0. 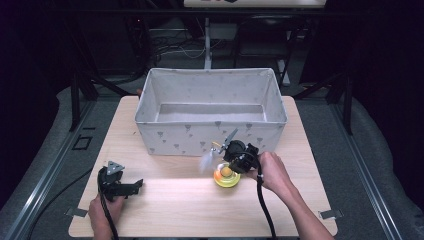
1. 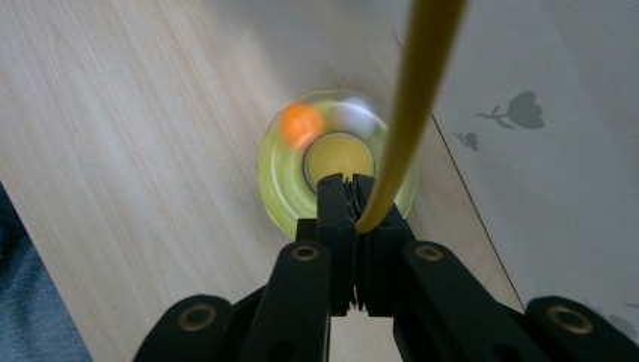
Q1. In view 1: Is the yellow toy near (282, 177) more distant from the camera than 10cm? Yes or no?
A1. yes

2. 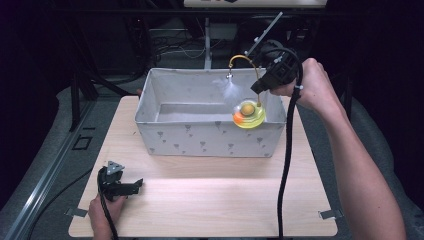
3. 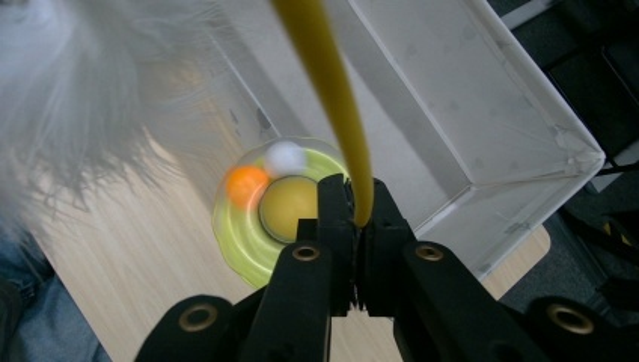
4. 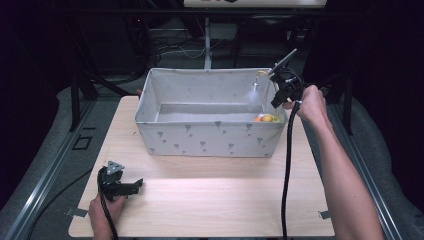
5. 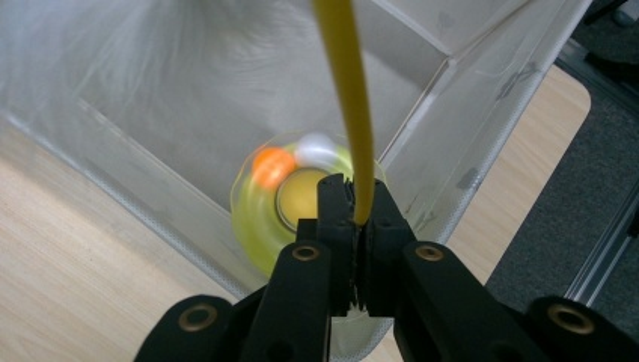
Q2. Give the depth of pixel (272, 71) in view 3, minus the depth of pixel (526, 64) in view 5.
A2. 31.6cm

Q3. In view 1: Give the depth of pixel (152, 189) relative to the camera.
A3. about 20.8cm

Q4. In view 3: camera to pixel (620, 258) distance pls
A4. about 127.3cm

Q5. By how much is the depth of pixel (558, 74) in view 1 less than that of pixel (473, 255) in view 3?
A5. 18.9cm

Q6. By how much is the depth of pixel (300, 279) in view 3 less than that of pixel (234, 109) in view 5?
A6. 26.4cm

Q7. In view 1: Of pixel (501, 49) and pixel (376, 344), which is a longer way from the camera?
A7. pixel (376, 344)

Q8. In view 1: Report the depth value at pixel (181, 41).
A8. about 21.4cm

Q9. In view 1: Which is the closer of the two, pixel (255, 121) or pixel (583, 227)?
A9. pixel (583, 227)

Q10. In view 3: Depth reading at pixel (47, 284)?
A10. about 43.7cm

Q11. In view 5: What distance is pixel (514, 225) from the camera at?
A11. about 33.7cm

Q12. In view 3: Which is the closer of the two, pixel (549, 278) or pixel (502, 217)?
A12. pixel (502, 217)

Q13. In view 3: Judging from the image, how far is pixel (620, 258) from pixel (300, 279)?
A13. about 171.3cm

